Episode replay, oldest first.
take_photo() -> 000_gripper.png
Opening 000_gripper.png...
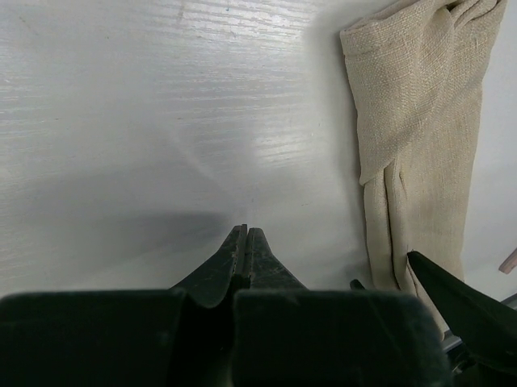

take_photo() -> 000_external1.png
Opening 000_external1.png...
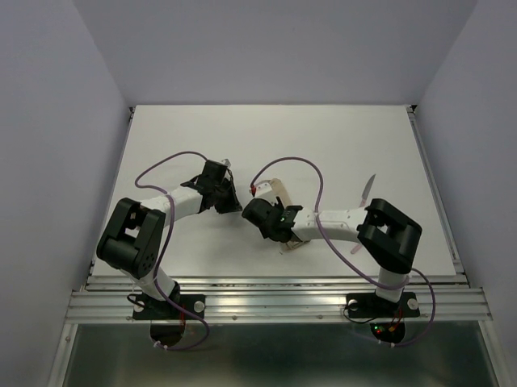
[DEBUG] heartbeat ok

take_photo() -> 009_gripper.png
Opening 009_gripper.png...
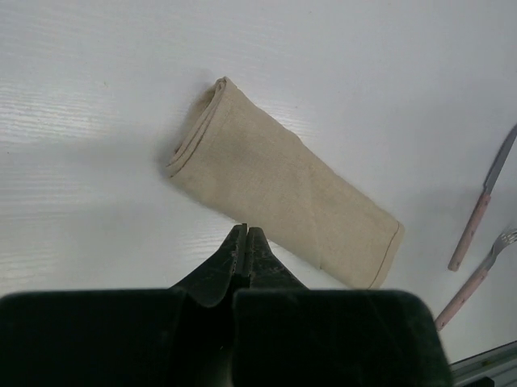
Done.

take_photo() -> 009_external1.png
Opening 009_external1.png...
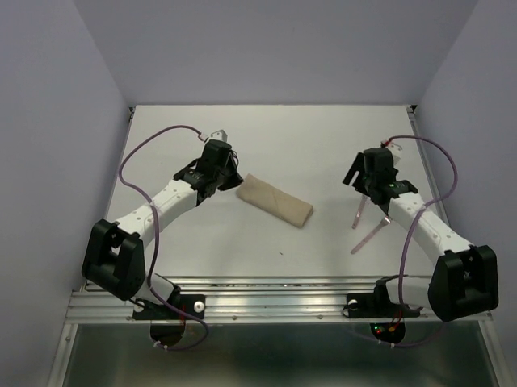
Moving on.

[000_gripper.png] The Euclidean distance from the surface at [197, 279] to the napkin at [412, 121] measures 0.14 m.
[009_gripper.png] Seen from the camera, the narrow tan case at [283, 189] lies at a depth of 0.29 m.
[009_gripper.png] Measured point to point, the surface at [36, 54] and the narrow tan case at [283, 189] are 0.21 m apart.
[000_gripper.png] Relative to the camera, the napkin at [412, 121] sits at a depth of 0.17 m.
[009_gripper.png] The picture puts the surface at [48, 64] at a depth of 0.21 m.
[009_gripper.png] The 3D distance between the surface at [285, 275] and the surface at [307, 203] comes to 0.21 m.
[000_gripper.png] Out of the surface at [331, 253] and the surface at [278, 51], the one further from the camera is the surface at [331, 253].
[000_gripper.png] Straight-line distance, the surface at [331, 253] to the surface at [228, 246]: 0.12 m.
